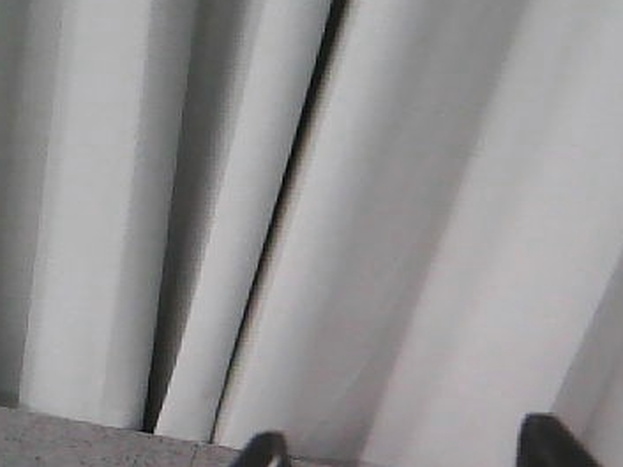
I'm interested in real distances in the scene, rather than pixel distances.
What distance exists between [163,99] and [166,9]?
55mm

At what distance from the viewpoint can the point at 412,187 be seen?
58.4 cm

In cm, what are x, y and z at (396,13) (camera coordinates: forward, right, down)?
(50.8, 5.0, -12.9)

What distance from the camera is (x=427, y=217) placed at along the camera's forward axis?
0.600 metres

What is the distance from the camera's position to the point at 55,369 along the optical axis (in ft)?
2.142

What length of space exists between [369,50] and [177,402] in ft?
0.971

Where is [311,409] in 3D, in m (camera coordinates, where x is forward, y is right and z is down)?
(0.657, 0.000, 0.133)

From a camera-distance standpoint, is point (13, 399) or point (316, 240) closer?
point (316, 240)

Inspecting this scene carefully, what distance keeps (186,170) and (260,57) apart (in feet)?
0.344

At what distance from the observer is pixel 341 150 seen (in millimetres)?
546

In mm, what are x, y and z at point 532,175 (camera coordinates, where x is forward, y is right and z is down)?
(562, 145, -39)

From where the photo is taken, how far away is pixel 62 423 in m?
0.649

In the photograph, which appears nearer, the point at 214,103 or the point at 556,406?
the point at 214,103

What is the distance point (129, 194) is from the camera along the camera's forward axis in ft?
1.846

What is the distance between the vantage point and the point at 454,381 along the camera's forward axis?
0.644 m

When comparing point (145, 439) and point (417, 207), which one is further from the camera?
point (145, 439)

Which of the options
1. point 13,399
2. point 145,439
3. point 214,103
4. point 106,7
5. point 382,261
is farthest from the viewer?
point 13,399

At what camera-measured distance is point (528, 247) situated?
0.580 meters

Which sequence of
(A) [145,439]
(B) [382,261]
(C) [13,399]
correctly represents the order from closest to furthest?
(B) [382,261] < (A) [145,439] < (C) [13,399]

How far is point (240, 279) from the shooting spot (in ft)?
1.942

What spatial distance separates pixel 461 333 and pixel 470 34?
21.8 cm

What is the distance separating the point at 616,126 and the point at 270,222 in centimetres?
23.3

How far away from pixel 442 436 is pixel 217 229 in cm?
24.6
